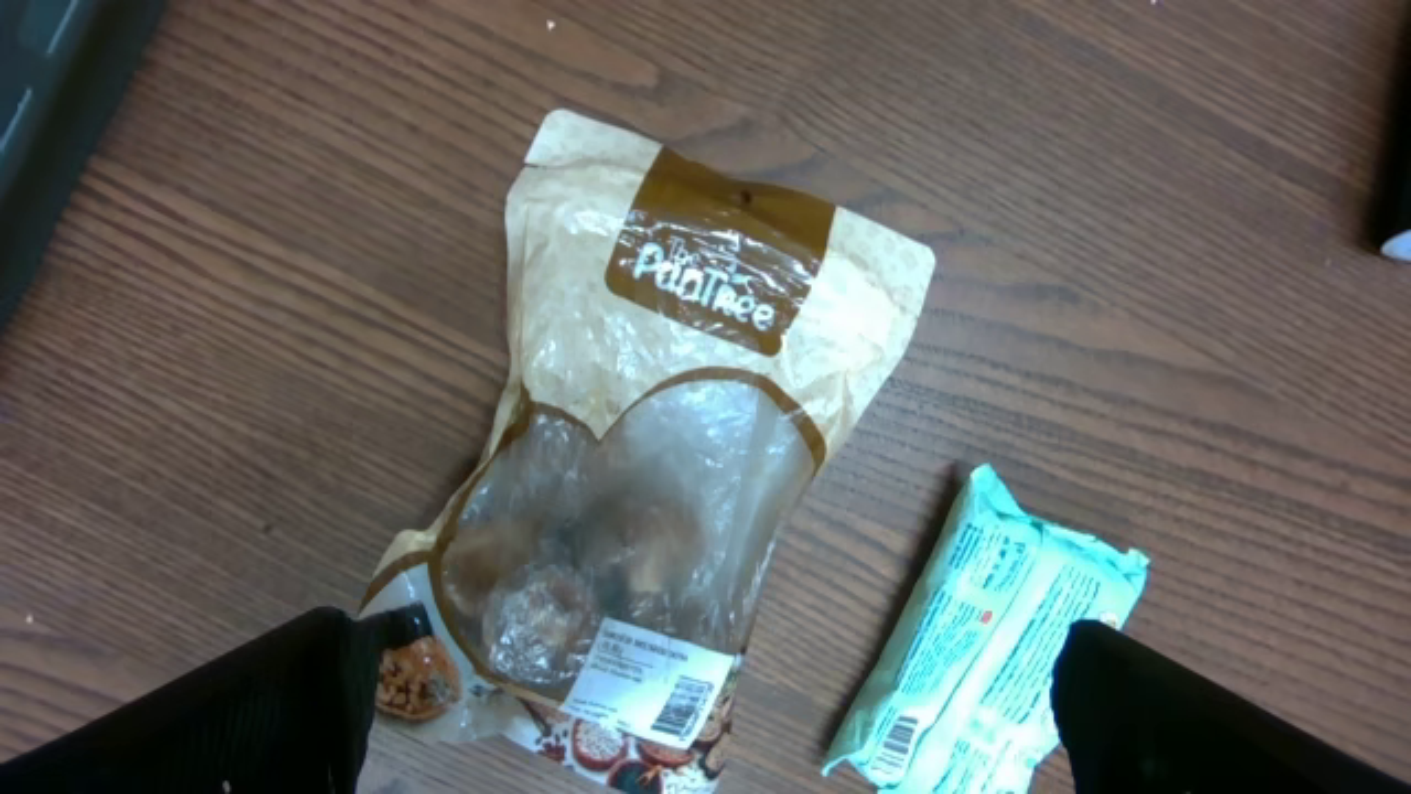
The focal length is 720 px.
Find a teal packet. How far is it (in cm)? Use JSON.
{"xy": [949, 731], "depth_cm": 26.3}
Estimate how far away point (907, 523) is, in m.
0.280
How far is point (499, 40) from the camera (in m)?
0.265
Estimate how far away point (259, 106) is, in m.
0.259
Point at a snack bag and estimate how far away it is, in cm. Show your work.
Position in the image: (717, 298)
Edges: (537, 750), (739, 183)
Size in pixels = √((739 - 537)² + (750 - 183)²) = 602 px
Real size ≈ 20.8 cm
Distance from the camera = focal length · real size / size in pixels = 720 · 20.8 / 602 = 24.9 cm
